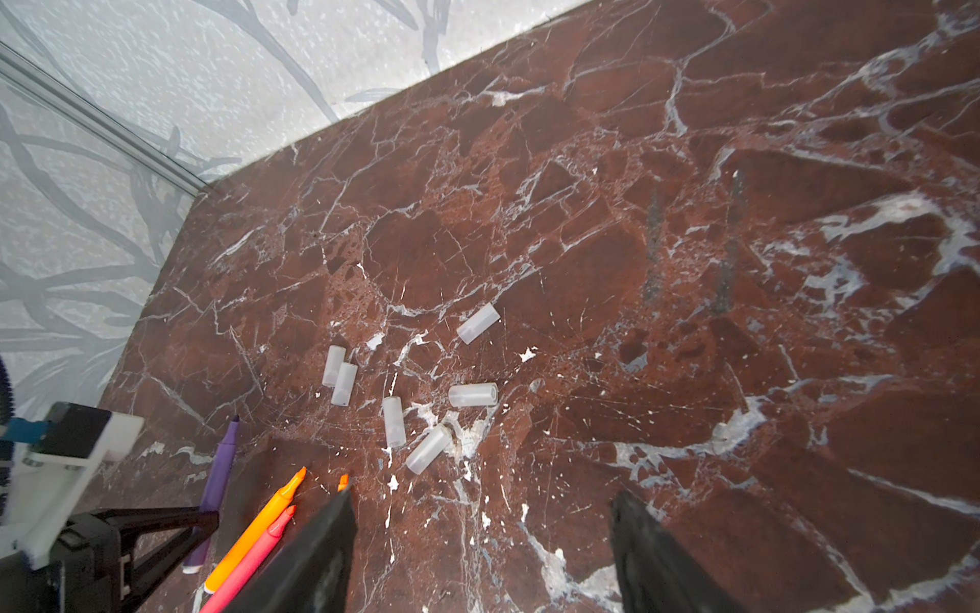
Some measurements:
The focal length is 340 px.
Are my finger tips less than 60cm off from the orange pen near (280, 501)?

yes

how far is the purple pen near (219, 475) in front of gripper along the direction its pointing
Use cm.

15.4cm

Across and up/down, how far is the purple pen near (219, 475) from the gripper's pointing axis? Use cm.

24.0cm left, 18.1cm down

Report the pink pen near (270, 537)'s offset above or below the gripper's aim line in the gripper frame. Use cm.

20.4cm down

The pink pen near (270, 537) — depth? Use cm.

29.1cm

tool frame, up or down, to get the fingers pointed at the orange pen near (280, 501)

down

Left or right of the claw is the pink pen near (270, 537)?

left

